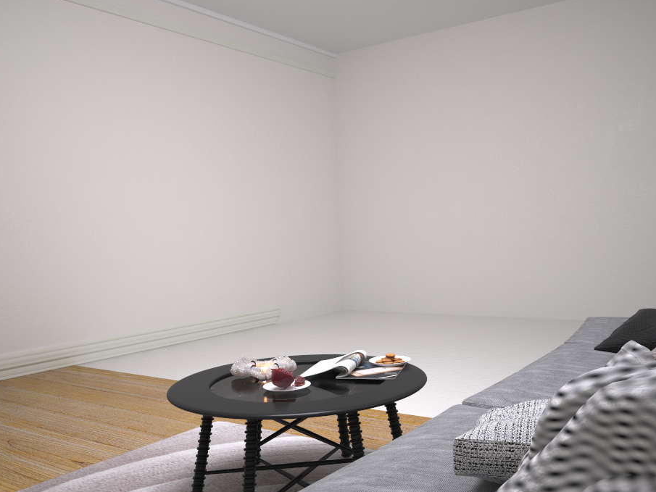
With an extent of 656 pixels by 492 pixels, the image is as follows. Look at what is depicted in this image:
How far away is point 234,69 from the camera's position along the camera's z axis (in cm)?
674

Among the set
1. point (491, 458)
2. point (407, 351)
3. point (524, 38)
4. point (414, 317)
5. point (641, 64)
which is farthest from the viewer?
point (414, 317)

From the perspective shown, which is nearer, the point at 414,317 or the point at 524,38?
the point at 524,38

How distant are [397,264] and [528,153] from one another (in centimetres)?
202

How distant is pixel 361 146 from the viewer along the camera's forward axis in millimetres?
7911

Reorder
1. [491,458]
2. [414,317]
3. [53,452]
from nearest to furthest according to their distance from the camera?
[491,458], [53,452], [414,317]

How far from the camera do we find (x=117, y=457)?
9.56ft

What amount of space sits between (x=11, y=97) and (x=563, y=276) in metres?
5.19

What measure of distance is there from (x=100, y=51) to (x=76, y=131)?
0.74m

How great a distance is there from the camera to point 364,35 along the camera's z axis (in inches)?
289

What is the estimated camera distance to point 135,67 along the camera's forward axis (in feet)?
19.0

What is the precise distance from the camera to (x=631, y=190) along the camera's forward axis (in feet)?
19.8

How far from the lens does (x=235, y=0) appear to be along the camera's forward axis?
6.17 meters

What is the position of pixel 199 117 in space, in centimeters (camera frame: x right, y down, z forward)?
(-124, -125, 635)

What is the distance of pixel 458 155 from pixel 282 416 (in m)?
5.65

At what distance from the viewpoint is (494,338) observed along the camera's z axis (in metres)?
5.55

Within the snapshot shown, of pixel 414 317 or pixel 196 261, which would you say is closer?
pixel 196 261

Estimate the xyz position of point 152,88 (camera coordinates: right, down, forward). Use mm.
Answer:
(-1577, -1423, 5923)

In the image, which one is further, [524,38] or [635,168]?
[524,38]

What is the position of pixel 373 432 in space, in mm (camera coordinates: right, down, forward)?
(223, 906, 3097)

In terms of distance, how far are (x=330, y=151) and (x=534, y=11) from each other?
9.33ft

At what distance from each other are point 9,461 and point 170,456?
0.75 metres

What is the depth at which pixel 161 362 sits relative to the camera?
523 cm
